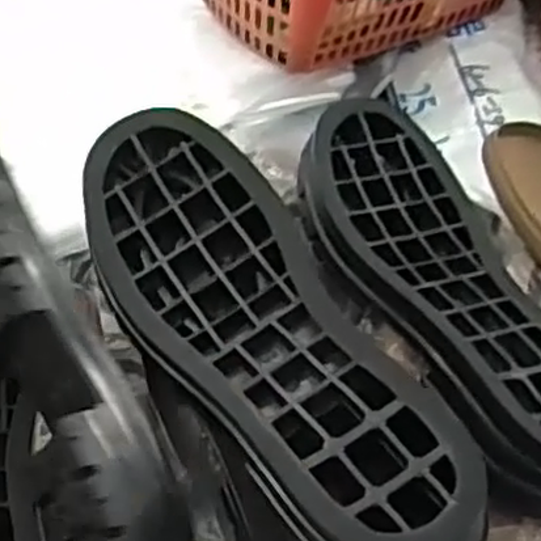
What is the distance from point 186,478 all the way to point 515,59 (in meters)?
0.409

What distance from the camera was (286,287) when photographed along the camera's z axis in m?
0.407

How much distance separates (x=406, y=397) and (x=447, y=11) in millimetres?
378

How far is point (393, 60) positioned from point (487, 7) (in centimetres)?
7.4

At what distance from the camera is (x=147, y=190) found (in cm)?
43.6

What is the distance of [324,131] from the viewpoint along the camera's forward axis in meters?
0.525

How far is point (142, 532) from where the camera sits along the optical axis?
1.191ft

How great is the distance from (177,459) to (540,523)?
18.4cm

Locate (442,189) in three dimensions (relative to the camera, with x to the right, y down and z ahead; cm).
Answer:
(9.6, -4.4, 53.2)

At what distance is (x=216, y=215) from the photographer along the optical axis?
1.410 ft

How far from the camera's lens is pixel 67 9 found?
66.1cm

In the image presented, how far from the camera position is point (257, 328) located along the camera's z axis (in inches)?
15.62

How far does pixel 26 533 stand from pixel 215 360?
0.129 meters

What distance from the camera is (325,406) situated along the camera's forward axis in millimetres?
377

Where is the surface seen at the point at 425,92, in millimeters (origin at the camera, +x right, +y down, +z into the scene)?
(107, -126, 675)

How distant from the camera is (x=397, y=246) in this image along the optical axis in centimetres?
49.9

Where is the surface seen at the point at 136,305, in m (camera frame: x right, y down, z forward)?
(-0.063, 0.017, 0.398)
